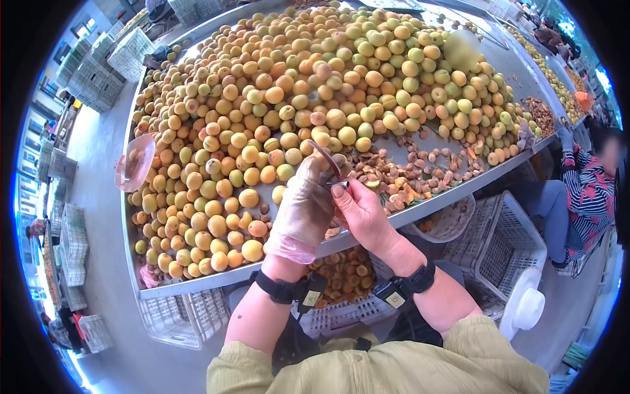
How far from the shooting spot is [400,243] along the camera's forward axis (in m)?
0.269

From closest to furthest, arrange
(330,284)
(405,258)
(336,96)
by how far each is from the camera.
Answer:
(405,258) → (336,96) → (330,284)

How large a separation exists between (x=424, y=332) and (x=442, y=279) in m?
0.151

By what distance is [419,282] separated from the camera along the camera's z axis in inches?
10.02

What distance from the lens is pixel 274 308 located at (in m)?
0.253

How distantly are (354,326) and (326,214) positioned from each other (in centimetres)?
40.6

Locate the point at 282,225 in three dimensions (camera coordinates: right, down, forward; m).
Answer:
(-0.056, 0.035, 0.265)

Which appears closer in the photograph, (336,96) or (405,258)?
(405,258)

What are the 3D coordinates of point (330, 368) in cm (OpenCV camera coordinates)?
(0.9, 23.2, 20.3)

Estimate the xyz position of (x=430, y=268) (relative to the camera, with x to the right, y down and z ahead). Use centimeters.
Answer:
(16.1, 10.5, 26.2)

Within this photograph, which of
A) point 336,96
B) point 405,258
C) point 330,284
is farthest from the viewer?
point 330,284

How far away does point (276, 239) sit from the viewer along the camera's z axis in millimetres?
266

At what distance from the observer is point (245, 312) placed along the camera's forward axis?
0.796ft

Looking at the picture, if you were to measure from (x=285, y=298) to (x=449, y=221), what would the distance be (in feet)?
2.186

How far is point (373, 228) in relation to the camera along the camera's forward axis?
0.849ft

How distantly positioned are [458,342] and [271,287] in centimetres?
29.3

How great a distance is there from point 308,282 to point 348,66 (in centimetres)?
50.3

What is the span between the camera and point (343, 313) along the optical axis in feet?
2.027

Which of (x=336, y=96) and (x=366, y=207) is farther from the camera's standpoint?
(x=336, y=96)

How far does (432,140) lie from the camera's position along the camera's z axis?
464 millimetres

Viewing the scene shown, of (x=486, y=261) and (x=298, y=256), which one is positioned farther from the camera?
(x=486, y=261)

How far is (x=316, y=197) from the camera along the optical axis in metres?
0.295

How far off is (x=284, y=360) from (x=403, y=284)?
0.273 meters
